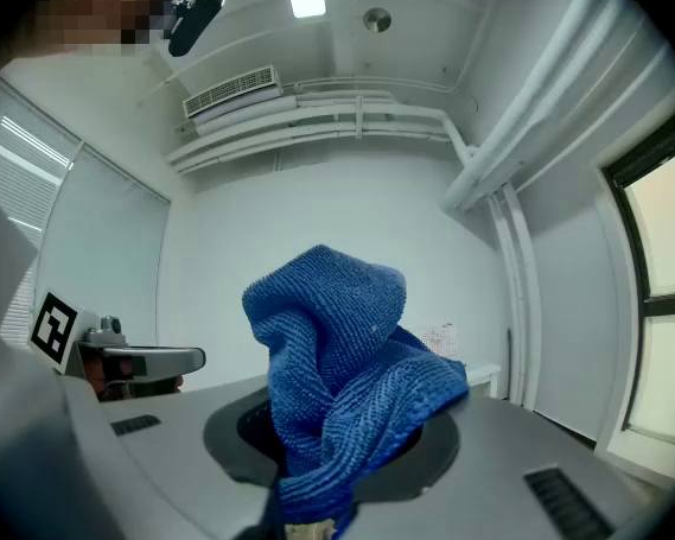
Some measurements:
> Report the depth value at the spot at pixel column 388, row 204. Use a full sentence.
In this image, the depth of the spot at pixel column 388, row 204 is roughly 158.5 centimeters.
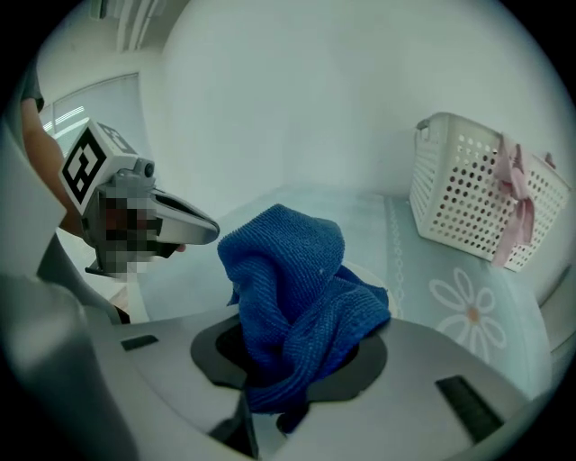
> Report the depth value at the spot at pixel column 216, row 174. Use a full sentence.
In this image, the depth of the spot at pixel column 216, row 174 is roughly 56.0 centimeters.
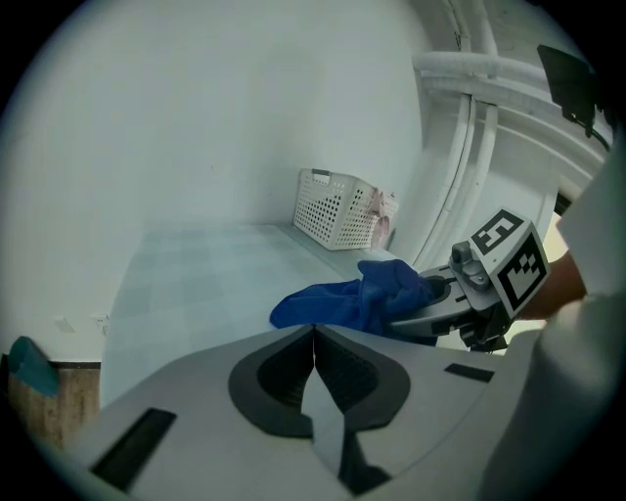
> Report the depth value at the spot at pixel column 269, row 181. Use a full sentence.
In this image, the depth of the spot at pixel column 269, row 181 is roughly 45.0 centimeters.
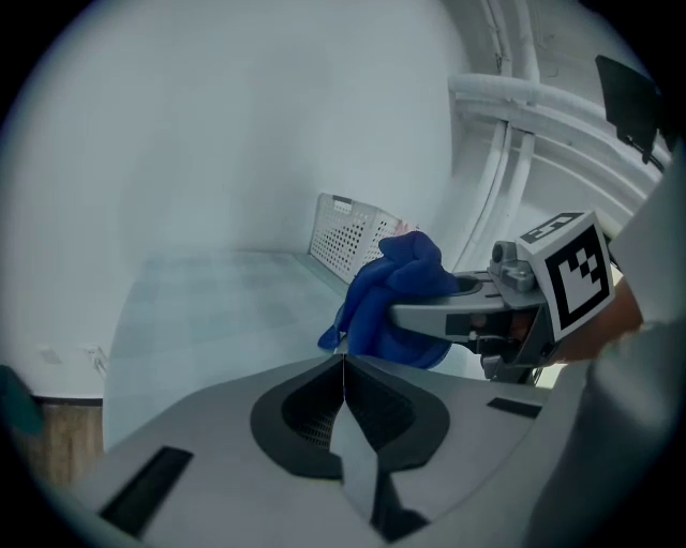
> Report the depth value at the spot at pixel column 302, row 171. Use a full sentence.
In this image, the depth of the spot at pixel column 302, row 171 is roughly 42.5 centimeters.
